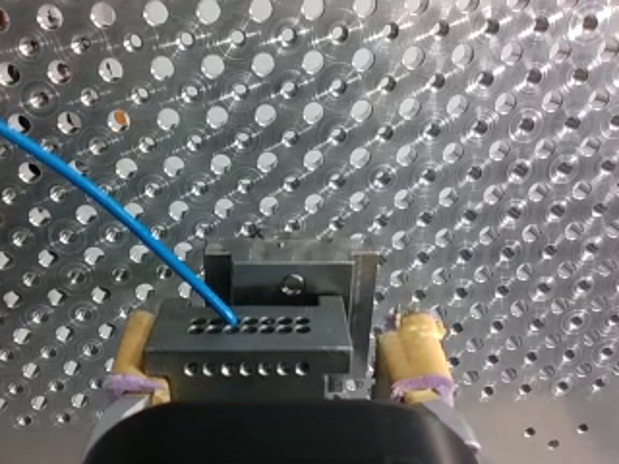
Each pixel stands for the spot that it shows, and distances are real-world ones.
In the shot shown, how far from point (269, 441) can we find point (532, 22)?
0.223m

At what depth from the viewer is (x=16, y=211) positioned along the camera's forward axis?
9.93 inches

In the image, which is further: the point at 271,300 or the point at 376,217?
the point at 376,217

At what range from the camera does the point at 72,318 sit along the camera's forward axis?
27.0 centimetres

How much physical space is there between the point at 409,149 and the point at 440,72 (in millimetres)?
35

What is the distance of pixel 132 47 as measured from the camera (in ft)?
0.767

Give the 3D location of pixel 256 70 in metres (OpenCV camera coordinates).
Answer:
(-0.022, -0.067, 0.243)

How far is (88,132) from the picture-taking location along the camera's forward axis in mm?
245

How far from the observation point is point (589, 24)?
0.831 ft

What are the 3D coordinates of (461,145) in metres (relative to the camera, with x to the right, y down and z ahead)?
(0.068, -0.038, 0.267)

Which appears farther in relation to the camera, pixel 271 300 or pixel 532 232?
pixel 532 232

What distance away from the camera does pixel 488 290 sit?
0.978 ft

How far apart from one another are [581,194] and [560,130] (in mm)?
34

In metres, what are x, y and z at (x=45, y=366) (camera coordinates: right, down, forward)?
(-0.129, 0.066, 0.277)

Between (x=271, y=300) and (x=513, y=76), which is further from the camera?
(x=513, y=76)

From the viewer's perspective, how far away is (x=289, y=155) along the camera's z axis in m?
0.259

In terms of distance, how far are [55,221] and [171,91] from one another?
79 mm

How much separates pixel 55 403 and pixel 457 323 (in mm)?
209

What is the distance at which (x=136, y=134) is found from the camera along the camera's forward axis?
0.248 meters

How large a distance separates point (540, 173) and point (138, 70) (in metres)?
0.185

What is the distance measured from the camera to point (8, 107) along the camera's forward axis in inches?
9.35
